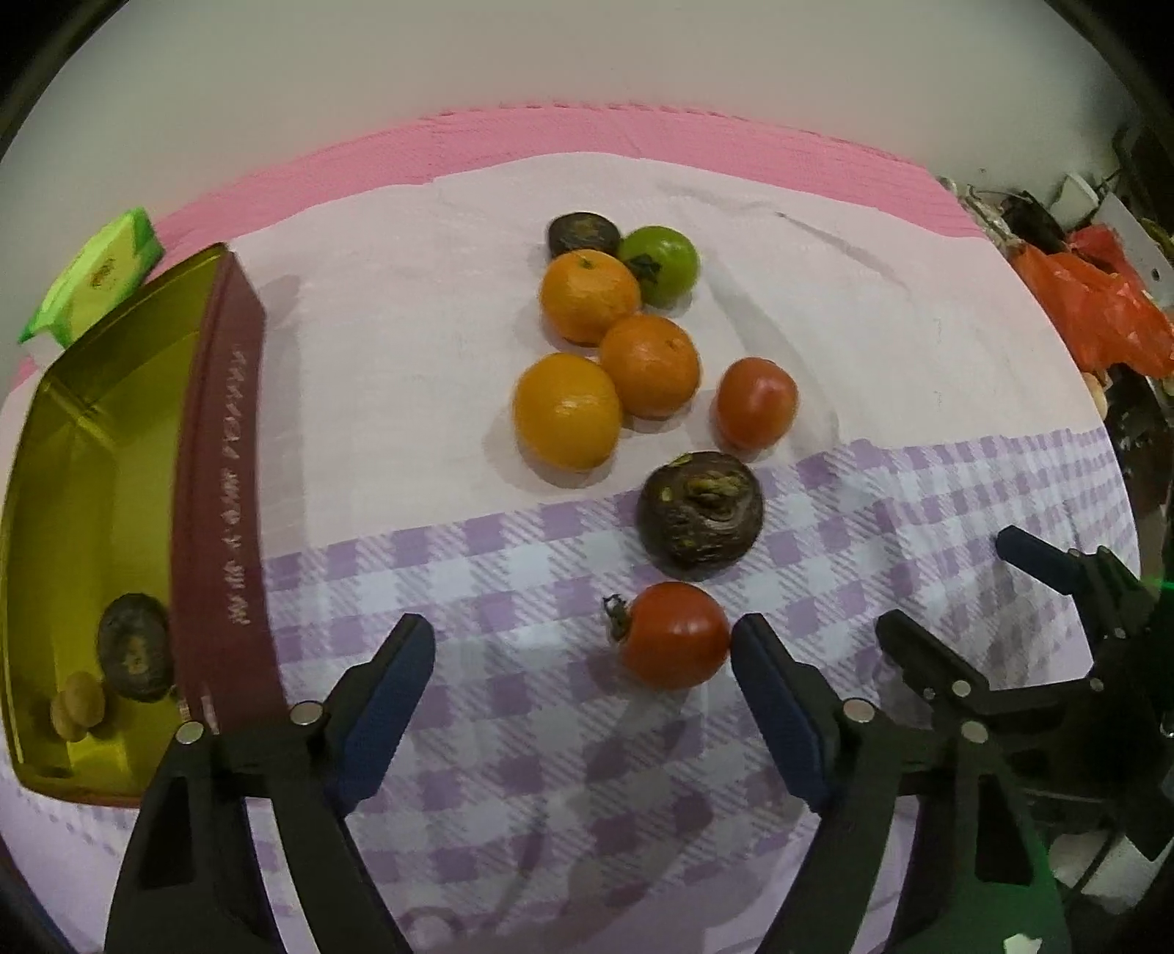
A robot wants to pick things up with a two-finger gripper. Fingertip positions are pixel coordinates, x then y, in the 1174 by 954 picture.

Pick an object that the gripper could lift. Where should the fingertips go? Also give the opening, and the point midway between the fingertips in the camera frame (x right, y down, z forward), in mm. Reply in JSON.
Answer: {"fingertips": [[483, 426], [645, 439]], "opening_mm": 57, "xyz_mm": [-7, -23, 155]}

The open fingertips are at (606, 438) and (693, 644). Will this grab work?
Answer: No

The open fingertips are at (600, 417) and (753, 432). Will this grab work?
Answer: No

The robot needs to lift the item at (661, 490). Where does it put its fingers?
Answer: [[608, 522], [772, 517]]

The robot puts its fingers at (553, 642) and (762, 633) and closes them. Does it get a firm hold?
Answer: Yes

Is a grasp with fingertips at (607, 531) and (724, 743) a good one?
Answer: Yes

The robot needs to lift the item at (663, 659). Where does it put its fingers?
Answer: [[577, 542], [746, 729]]

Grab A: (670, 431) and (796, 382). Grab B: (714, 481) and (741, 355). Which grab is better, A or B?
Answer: A

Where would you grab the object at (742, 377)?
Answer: [[689, 377], [801, 459]]

